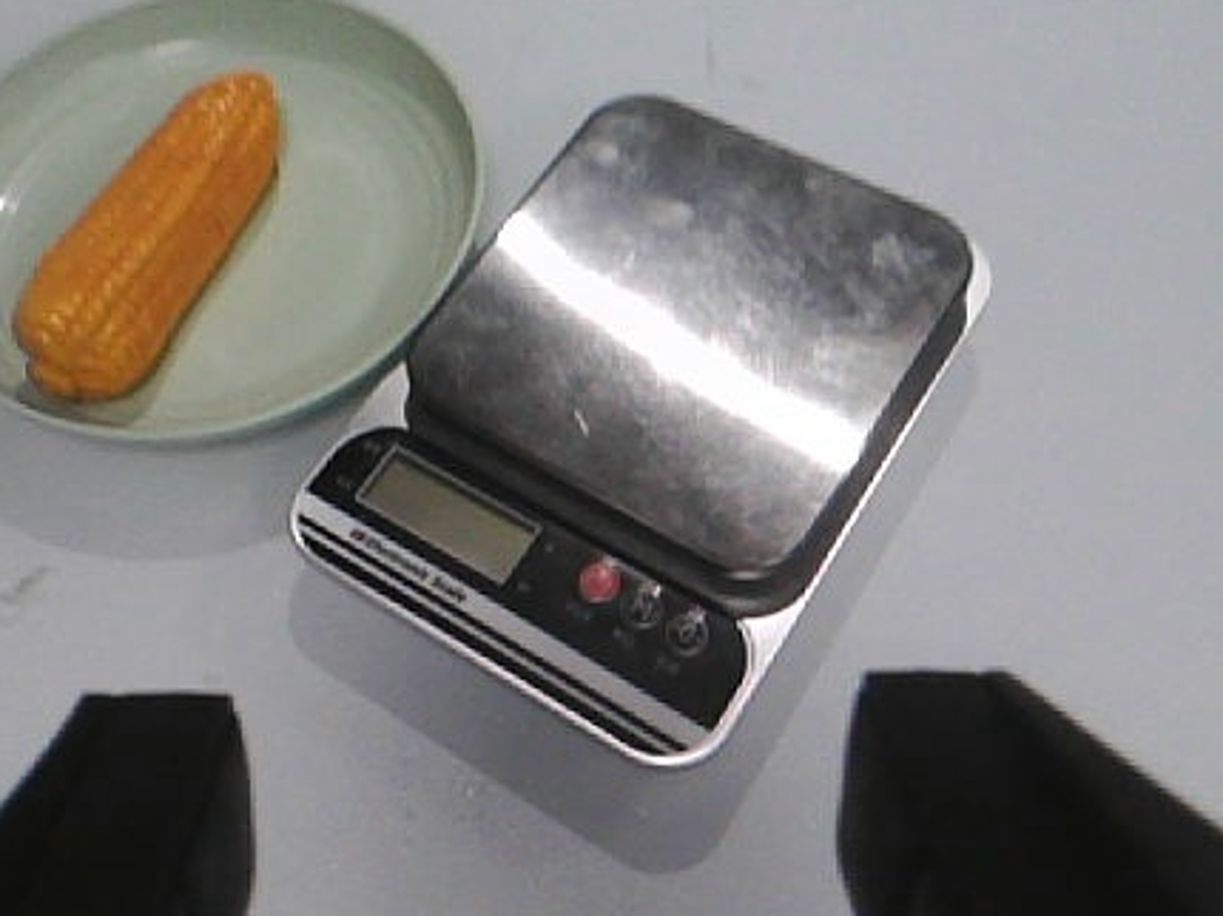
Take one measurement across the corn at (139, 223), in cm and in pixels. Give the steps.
Physical size ≈ 4.4 cm
Edge pixels: (96, 196), (214, 271)
Apparent size = √((214 − 96)² + (271 − 196)²) = 140 px
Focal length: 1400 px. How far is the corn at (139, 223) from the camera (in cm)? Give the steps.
Distance = focal length × physical size ÷ apparent size = 1400 × 4.4 ÷ 140 = 44.0 cm
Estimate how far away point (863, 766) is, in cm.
10.7
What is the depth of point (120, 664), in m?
0.420
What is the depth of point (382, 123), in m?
0.520
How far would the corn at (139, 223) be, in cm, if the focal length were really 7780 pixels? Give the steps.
Distance = focal length × physical size ÷ apparent size = 7780 × 4.4 ÷ 140 = 244.5 cm
